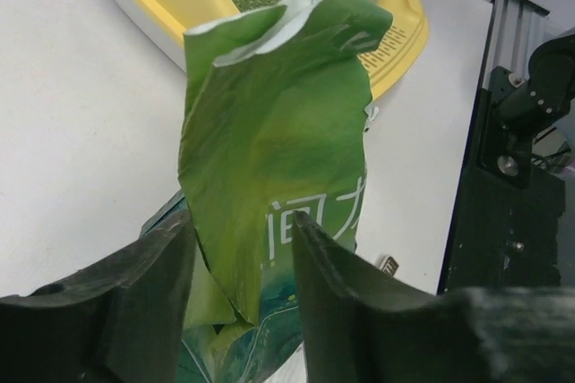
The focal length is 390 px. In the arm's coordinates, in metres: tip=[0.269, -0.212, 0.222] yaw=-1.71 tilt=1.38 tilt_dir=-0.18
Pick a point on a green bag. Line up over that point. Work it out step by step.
Green bag: at (271, 161)
Going straight down, the gripper lands at: (241, 221)
Offset right in the image ≈ 0.012 m
Offset up in the image ≈ 0.028 m
Image right, in the arm's axes = (cos(yaw), sin(yaw)) = (cos(-1.71), sin(-1.71)) = (-0.139, -0.990)
Image up, in the arm's axes = (-sin(yaw), cos(yaw)) = (0.990, -0.139)
Move = offset right × image right + offset up × image up = 0.012 × (-0.139, -0.990) + 0.028 × (0.990, -0.139) = (0.026, -0.016) m
Target = tip + move = (0.269, -0.212) + (0.026, -0.016) = (0.295, -0.228) m
Distance to move = √(0.026² + (-0.016)²) = 0.031 m
Lined up already (within 0.02 m)? 0.031 ≥ 0.02, so no
